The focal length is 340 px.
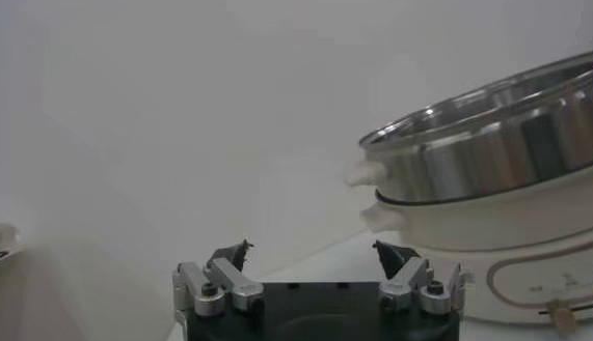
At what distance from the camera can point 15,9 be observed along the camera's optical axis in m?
0.60

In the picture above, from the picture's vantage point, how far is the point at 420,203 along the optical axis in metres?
0.36

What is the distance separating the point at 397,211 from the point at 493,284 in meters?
0.12

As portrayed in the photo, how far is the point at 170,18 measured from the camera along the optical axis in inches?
25.54

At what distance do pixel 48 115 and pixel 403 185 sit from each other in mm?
649

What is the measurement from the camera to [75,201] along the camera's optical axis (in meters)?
0.66

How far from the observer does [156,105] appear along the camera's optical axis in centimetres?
66.0

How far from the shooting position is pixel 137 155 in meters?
0.67

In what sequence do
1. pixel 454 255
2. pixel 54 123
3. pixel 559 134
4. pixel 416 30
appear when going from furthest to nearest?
pixel 416 30 → pixel 54 123 → pixel 454 255 → pixel 559 134

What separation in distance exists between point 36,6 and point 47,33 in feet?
0.16

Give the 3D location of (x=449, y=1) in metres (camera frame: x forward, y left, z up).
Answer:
(0.729, -0.328, 0.363)

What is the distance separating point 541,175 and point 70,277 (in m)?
0.79

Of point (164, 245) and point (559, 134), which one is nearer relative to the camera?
point (559, 134)

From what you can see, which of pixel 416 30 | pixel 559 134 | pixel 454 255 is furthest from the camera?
pixel 416 30

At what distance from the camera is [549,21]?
2.511 feet

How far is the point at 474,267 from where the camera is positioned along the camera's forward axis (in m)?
0.34

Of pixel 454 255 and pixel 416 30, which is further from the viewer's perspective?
pixel 416 30

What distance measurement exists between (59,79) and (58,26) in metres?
0.10

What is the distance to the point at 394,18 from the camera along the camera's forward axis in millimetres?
717

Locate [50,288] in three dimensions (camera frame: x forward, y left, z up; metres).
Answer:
(0.668, 0.488, -0.234)

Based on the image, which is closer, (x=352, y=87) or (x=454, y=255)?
(x=454, y=255)

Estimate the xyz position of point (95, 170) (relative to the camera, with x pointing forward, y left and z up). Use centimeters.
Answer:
(65.5, 39.0, 0.0)

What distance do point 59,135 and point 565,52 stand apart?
1092mm
